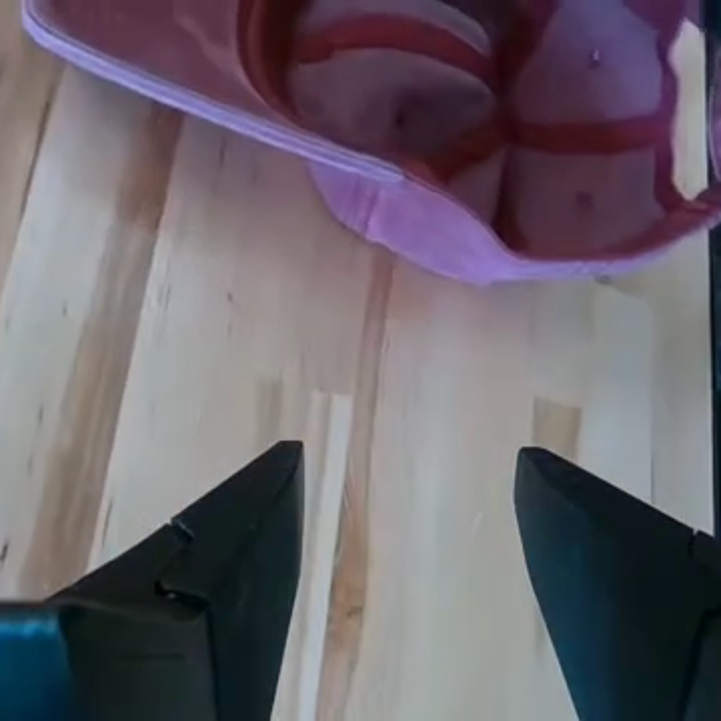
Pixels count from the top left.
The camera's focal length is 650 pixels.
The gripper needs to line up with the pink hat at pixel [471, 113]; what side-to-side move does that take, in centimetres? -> Right: 3.6 cm
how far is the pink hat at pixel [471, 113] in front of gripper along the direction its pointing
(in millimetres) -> 220 mm
